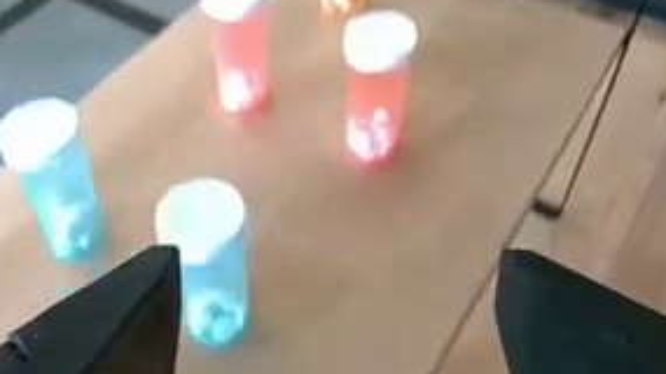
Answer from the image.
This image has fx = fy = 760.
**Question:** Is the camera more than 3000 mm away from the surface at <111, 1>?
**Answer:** no

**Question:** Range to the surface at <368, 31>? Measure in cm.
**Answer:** 27.7 cm

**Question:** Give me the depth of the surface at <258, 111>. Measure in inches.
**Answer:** 13.2 in

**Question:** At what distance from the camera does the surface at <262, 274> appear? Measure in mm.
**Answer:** 280 mm

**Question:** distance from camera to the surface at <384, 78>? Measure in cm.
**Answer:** 27.8 cm

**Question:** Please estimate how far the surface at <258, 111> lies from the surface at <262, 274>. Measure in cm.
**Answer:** 8.6 cm

